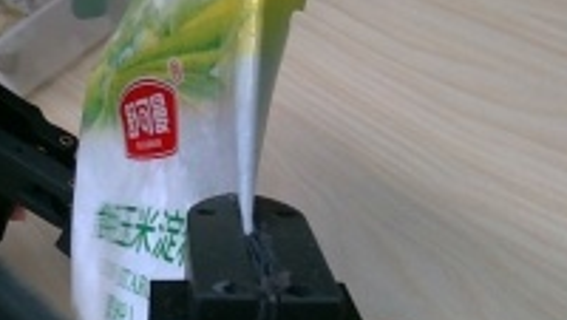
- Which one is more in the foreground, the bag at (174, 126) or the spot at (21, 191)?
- Pretty sure it's the bag at (174, 126).
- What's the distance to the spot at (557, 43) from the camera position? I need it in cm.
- The spot at (557, 43) sits about 34.8 cm away.
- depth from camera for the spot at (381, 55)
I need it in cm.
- Roughly 35.9 cm.
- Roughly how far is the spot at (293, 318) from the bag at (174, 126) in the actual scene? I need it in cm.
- Roughly 6.9 cm.
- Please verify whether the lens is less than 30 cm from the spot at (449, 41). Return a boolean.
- False
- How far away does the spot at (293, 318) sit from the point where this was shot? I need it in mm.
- Close to 74 mm.
